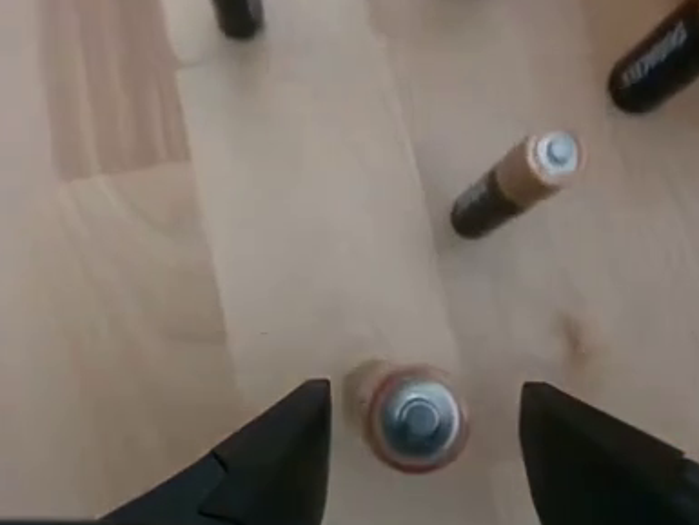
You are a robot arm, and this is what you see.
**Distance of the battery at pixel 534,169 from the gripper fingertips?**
46 mm

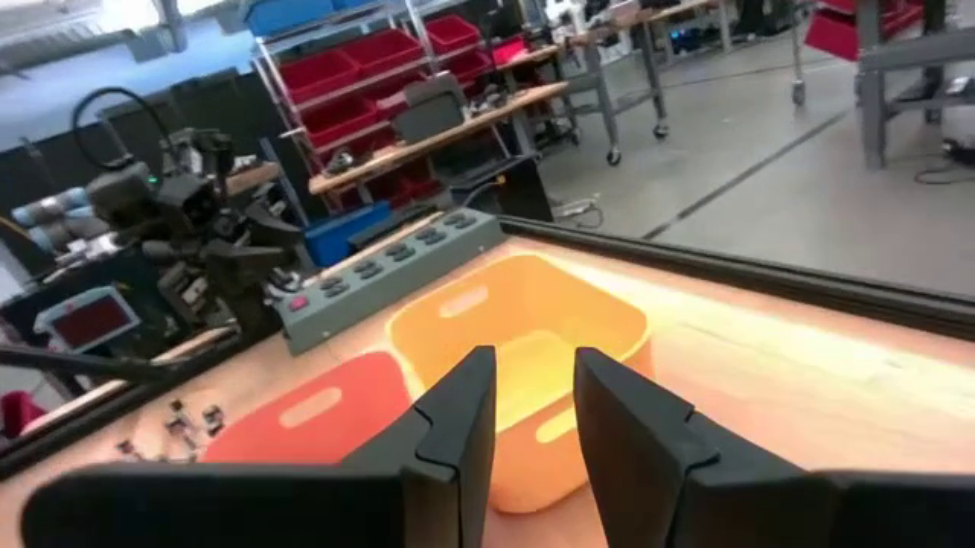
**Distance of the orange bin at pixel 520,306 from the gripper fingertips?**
335 mm

